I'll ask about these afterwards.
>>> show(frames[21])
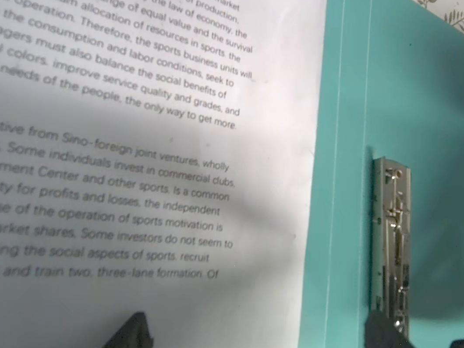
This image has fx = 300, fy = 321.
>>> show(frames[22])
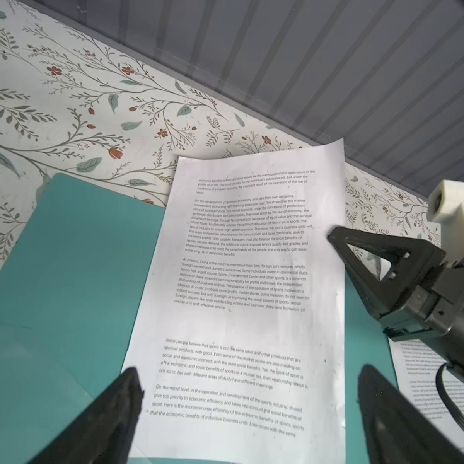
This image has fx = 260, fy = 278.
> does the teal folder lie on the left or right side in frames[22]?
left
